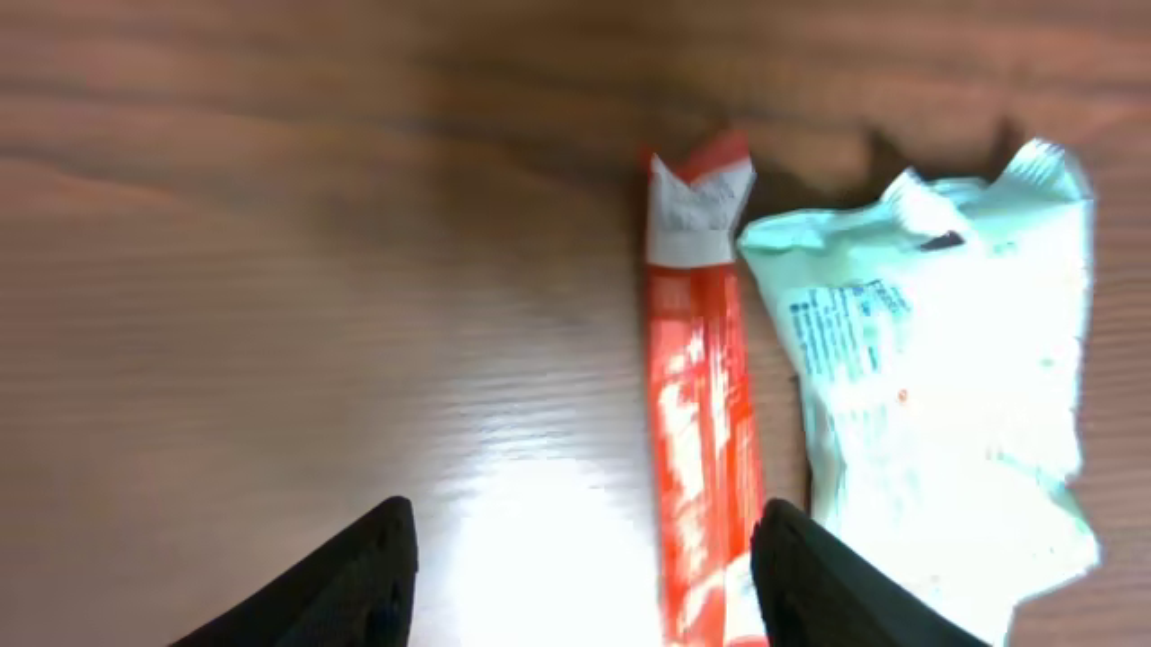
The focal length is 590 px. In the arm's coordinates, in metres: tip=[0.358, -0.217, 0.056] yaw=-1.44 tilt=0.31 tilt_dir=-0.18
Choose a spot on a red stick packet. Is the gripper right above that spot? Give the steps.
Red stick packet: at (693, 423)
Spot straight below the gripper: (554, 414)
Offset right in the picture ≈ 0.033 m
Offset up in the picture ≈ 0.003 m
Picture right, in the arm's axes = (cos(yaw), sin(yaw)) = (cos(-1.44), sin(-1.44)) = (0.130, -0.991)
Picture up, in the arm's axes = (-sin(yaw), cos(yaw)) = (0.991, 0.130)
Move = offset right × picture right + offset up × picture up = 0.033 × (0.130, -0.991) + 0.003 × (0.991, 0.130) = (0.007, -0.032) m
New position = tip + move = (0.358, -0.217) + (0.007, -0.032) = (0.365, -0.249) m
Length of the move = √(0.007² + (-0.032)²) = 0.033 m
Lined up (within 0.02 m)? 0.033 ≥ 0.02, so no
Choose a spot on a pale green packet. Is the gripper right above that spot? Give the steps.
Pale green packet: at (936, 380)
Spot straight below the gripper: (554, 414)
Offset right in the picture ≈ 0.086 m
Offset up in the picture ≈ 0.016 m
Picture right, in the arm's axes = (cos(yaw), sin(yaw)) = (cos(-1.44), sin(-1.44)) = (0.130, -0.991)
Picture up, in the arm's axes = (-sin(yaw), cos(yaw)) = (0.991, 0.130)
Move = offset right × picture right + offset up × picture up = 0.086 × (0.130, -0.991) + 0.016 × (0.991, 0.130) = (0.027, -0.083) m
New position = tip + move = (0.358, -0.217) + (0.027, -0.083) = (0.385, -0.300) m
Length of the move = √(0.027² + (-0.083)²) = 0.087 m
Lined up (within 0.02 m)? 0.087 ≥ 0.02, so no
